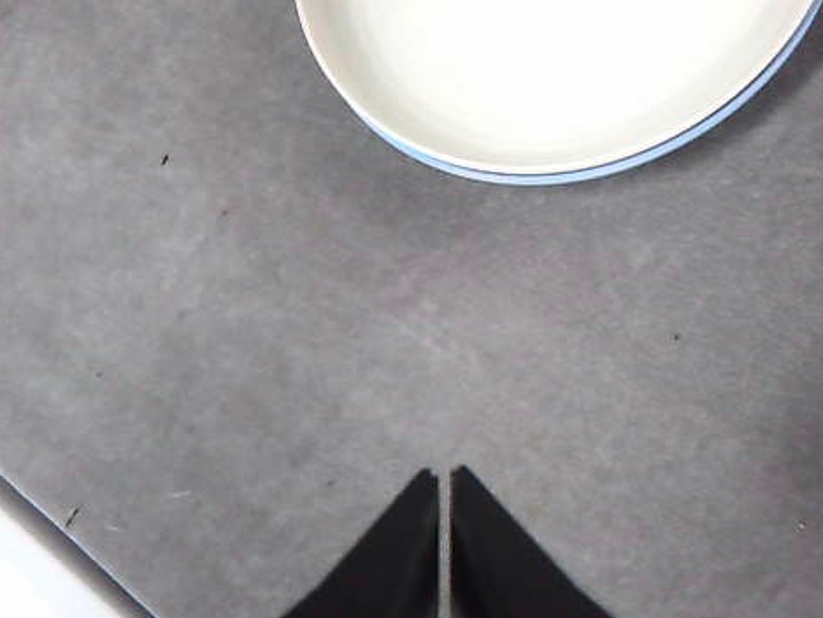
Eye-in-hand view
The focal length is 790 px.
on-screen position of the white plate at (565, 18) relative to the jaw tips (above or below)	Above.
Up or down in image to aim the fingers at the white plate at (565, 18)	Up.
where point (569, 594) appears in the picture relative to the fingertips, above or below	Below.
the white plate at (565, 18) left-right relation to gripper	Right.
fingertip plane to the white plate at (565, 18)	22 cm.
